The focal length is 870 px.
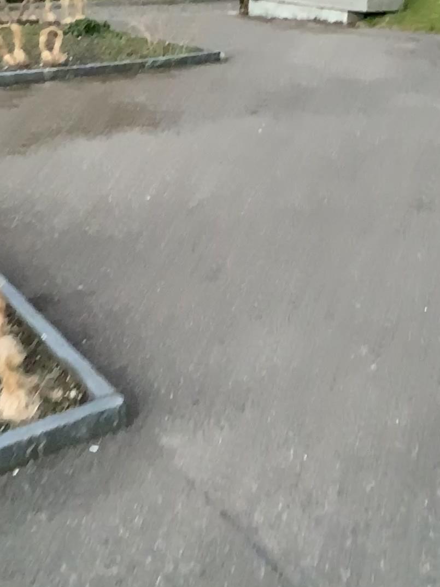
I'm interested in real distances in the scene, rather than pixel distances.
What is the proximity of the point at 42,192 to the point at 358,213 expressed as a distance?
5.34ft

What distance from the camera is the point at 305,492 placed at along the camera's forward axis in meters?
2.31

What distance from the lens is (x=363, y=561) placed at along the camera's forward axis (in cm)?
208

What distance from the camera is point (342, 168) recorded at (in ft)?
15.6

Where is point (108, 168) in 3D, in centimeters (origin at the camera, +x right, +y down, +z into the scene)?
(-63, -70, 485)

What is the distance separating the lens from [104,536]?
86.0 inches

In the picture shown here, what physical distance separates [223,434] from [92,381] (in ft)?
1.51

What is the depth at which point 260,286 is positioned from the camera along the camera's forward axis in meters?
3.45

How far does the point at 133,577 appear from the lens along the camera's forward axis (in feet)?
6.76

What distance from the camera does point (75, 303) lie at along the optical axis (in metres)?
3.32

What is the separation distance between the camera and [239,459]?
8.02 feet

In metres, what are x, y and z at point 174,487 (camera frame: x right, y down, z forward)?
(-0.12, 0.50, 2.35)

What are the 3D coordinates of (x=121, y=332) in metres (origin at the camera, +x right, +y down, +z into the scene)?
(-0.35, 0.13, 3.11)

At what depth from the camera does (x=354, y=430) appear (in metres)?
2.54
